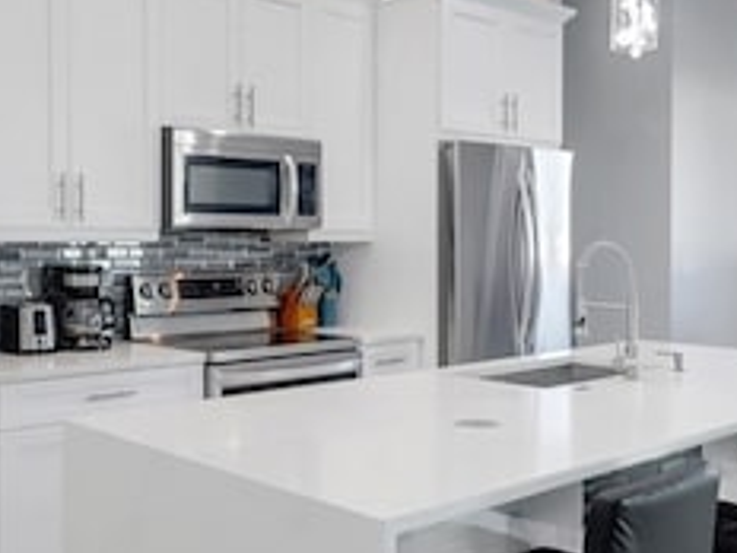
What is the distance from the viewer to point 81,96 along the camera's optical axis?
365cm

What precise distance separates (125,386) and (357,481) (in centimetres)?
193

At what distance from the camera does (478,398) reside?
8.29 feet

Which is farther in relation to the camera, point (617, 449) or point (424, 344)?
point (424, 344)

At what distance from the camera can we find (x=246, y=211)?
4.11 meters

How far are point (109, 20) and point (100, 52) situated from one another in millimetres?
133

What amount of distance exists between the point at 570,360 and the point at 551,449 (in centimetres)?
138

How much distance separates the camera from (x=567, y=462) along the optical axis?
1810mm

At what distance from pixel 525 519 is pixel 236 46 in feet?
8.67

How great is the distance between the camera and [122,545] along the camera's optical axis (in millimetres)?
2012

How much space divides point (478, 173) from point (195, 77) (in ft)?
4.49

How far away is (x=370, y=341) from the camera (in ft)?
14.0

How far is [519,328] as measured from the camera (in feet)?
15.2

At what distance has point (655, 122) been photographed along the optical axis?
5.69 m

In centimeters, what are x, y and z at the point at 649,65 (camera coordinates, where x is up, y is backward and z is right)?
(125, -573, 167)

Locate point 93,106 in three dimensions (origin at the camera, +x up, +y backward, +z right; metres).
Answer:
(0.64, -3.68, -1.04)

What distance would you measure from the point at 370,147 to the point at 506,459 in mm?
3056

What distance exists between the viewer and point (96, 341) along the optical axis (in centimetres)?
378

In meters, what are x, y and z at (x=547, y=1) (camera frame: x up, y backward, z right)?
(1.46, -5.12, 0.95)
